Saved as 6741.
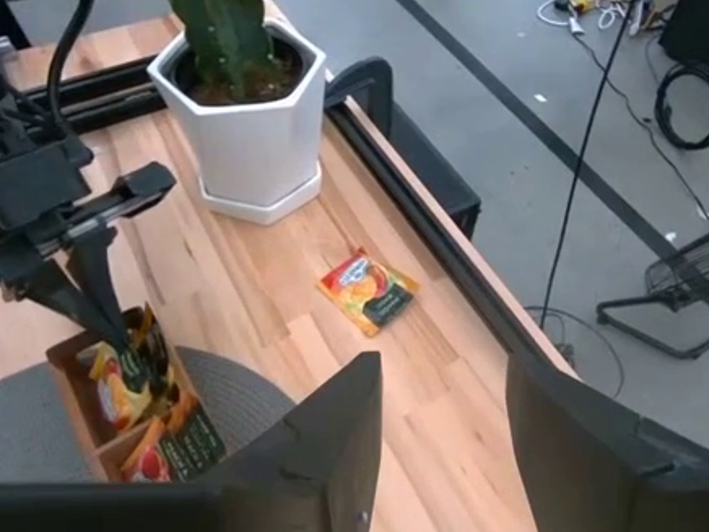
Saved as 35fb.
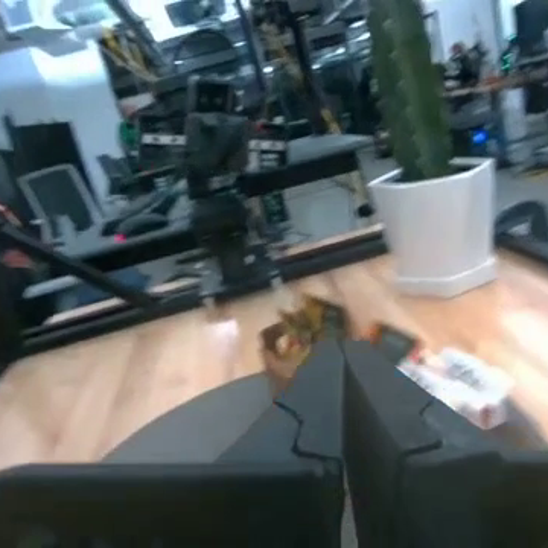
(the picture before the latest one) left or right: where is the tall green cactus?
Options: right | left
left

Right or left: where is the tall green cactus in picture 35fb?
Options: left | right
right

